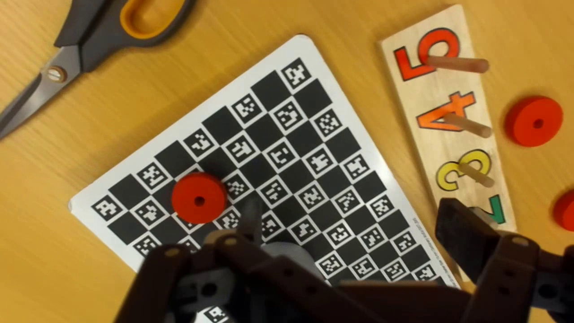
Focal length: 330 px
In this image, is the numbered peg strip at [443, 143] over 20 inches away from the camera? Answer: no
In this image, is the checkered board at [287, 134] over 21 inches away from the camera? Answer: no
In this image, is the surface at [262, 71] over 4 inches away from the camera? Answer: yes
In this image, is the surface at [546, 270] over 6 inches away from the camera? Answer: no
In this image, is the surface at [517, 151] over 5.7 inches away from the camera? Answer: yes
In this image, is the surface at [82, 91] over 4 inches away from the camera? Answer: yes
